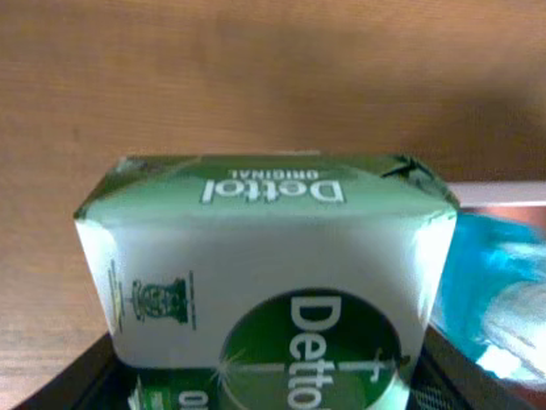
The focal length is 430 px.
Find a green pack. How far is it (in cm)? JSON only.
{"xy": [266, 257], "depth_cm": 6.0}
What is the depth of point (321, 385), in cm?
6.8
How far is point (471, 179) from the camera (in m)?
0.329
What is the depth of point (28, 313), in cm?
30.5
